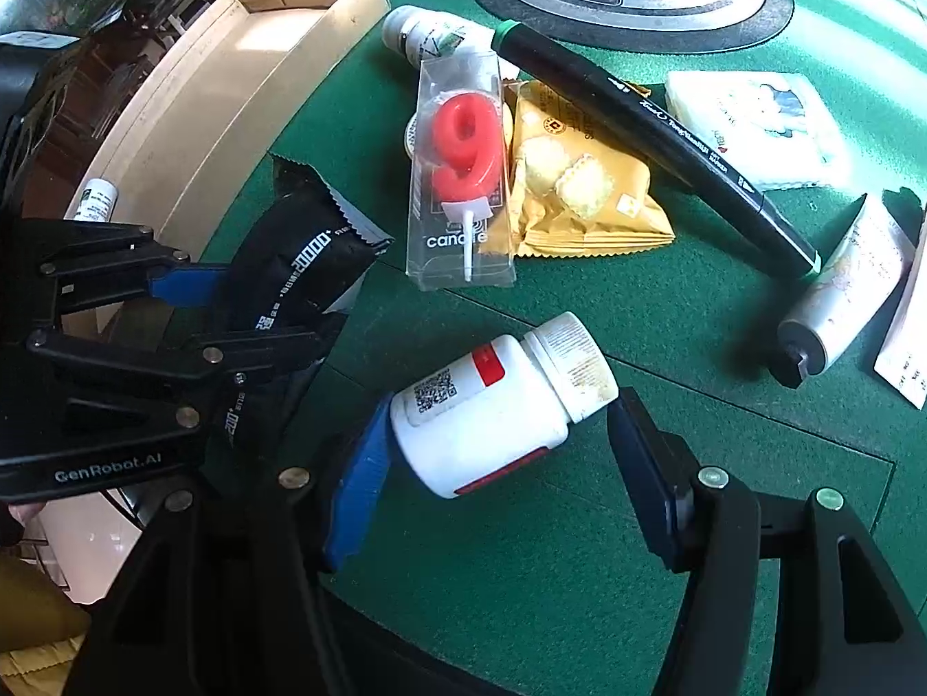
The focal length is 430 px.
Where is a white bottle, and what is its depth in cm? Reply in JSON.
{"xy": [501, 406], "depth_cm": 10.1}
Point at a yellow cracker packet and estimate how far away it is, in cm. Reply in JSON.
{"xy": [578, 197], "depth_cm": 12.7}
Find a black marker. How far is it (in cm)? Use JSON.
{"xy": [635, 120], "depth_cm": 12.0}
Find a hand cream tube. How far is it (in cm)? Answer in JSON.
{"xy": [845, 275], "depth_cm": 11.1}
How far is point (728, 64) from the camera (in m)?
0.16
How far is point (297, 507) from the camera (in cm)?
6.5
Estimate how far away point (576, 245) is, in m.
0.13
